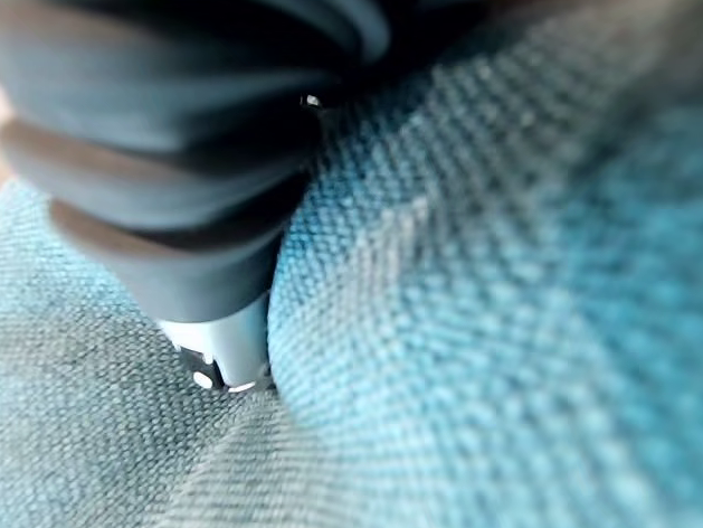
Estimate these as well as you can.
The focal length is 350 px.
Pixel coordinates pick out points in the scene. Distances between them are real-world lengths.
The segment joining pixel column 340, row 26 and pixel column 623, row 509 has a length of 3.1 inches.
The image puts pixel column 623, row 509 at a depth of 1.5 inches.
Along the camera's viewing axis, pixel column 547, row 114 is 2.1 inches out.
